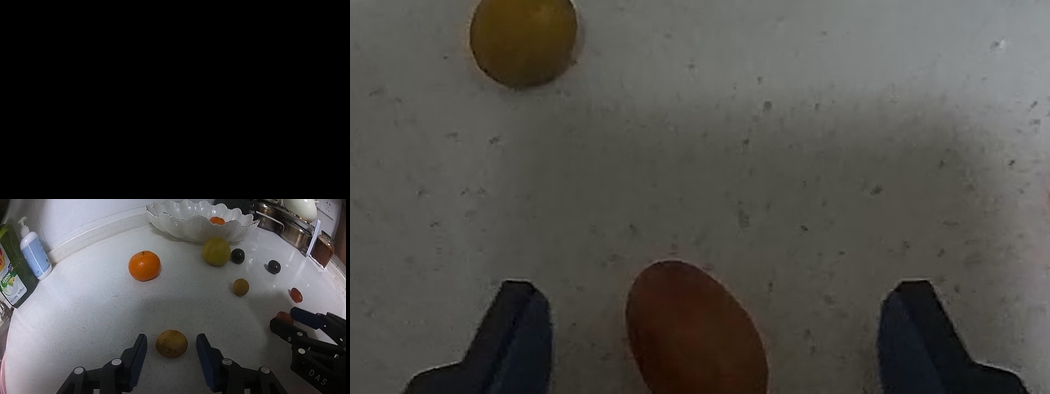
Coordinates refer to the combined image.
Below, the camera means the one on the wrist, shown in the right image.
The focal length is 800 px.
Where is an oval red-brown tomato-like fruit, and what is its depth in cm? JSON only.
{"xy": [694, 364], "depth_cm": 11.2}
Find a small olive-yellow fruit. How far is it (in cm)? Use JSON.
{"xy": [523, 31], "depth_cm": 15.7}
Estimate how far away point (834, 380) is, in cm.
12.4
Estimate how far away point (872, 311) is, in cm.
13.2
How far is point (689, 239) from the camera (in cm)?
14.2
